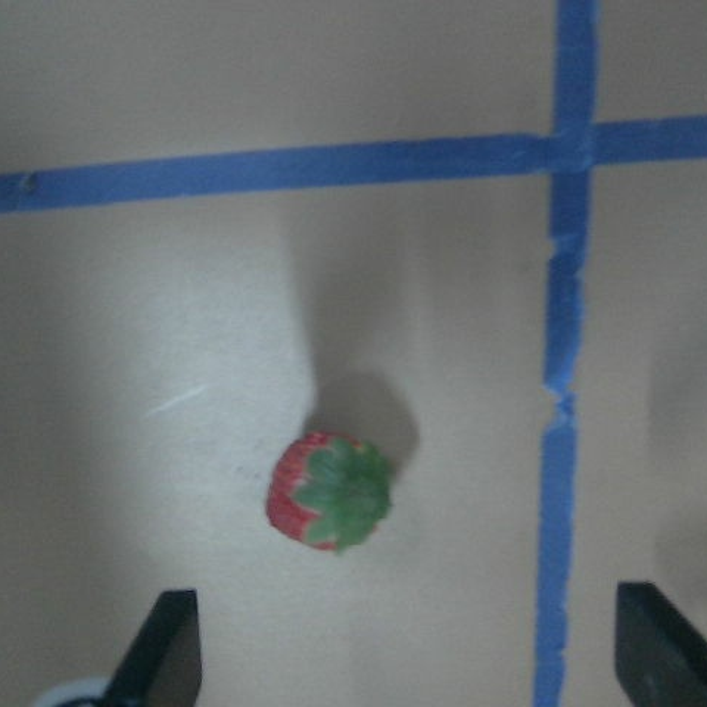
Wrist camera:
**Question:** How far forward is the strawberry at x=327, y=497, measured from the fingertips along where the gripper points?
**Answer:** 0.9 cm

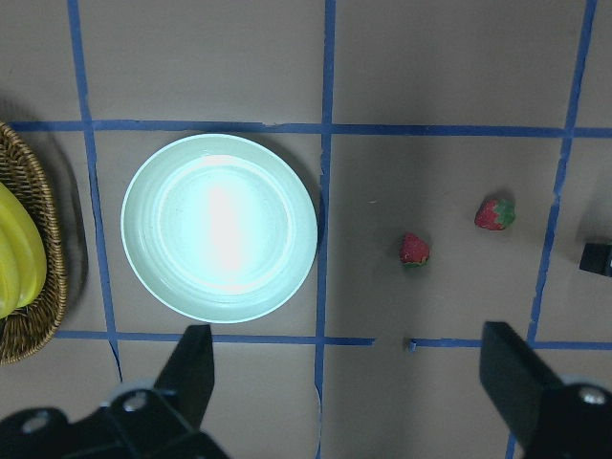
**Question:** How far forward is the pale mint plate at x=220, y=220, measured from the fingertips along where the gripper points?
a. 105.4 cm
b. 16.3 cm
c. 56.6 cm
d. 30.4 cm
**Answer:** d

